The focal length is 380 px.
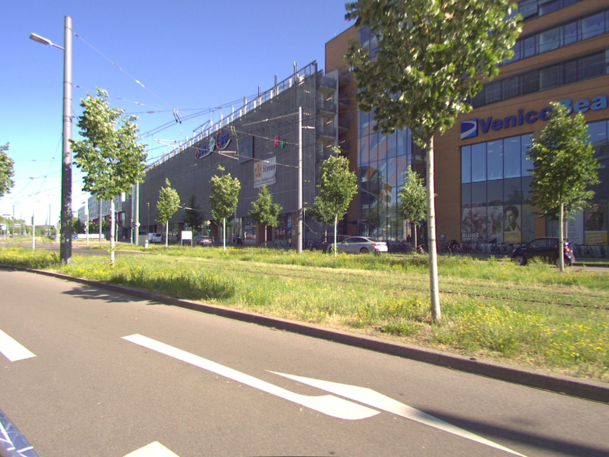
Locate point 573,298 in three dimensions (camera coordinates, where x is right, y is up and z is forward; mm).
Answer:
(6750, -1695, 9715)

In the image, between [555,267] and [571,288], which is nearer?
[571,288]

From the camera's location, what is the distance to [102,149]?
12.6 m

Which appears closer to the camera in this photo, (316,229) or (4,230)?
(316,229)

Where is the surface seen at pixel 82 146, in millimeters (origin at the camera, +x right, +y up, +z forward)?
(-7105, 2573, 12001)

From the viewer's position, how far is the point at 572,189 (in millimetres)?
14704

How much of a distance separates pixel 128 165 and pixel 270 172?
45.0 metres

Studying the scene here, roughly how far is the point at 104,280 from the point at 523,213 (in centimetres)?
3442

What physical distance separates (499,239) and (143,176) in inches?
1286

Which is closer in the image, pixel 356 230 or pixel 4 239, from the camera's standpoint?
pixel 356 230

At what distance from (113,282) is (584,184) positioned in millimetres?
16686

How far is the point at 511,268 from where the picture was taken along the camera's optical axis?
14.7 meters

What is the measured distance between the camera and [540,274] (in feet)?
44.2

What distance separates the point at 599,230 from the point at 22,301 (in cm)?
3641

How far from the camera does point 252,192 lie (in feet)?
208

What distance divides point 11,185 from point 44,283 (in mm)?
12967

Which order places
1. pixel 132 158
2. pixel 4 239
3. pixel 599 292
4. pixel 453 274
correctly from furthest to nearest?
1. pixel 4 239
2. pixel 453 274
3. pixel 132 158
4. pixel 599 292

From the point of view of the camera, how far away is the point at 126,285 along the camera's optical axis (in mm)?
9805

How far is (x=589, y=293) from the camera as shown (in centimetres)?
1060

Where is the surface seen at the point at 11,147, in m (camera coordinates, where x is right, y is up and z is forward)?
(-15.90, 4.28, 20.20)

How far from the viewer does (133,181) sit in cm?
1344

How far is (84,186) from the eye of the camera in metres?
12.4

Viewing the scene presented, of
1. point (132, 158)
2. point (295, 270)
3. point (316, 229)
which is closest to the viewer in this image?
point (132, 158)
